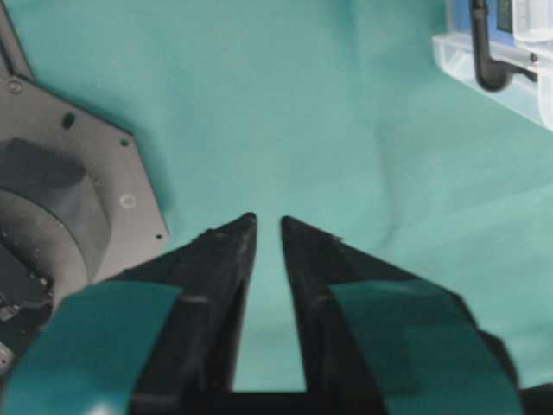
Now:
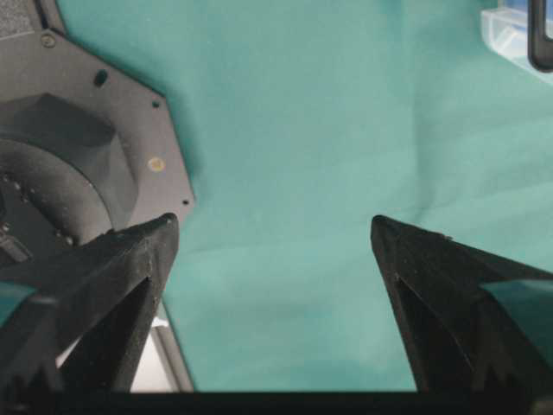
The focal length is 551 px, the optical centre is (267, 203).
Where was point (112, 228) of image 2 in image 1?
[86, 268]
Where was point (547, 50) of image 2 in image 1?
[492, 71]
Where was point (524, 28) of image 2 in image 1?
[470, 51]
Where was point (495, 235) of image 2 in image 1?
[465, 250]
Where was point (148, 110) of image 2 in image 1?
[117, 149]
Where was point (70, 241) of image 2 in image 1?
[44, 282]
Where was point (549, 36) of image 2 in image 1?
[494, 58]
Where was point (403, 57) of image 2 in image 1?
[361, 84]
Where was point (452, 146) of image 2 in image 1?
[416, 166]
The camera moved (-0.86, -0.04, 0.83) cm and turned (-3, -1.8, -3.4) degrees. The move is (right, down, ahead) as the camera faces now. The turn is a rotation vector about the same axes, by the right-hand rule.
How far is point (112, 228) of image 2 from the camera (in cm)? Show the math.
In image 1: (86, 268)
Lens distortion: small
Corrected for the turn = (86, 268) rotated by (3, 1.8, 3.4) degrees = (103, 228)
Disparity in x = 103 - 112 = -9 px, too small to triangulate
Depth by eye ≈ 38.6 cm
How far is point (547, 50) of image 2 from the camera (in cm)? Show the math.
In image 1: (492, 71)
Lens distortion: small
Corrected for the turn = (492, 71) rotated by (3, 1.8, 3.4) degrees = (524, 53)
Disparity in x = 524 - 547 = -23 px
Pixels from centre = 524 - 267 = 257 px
Depth = (focal length · move right - pixels from centre · move ahead) / disparity = (551 · (-0.86) - 257 · 0.83) / (-23) = (-473.86 - 213.31) / (-23) = -687.17 / (-23) = 29.9 cm
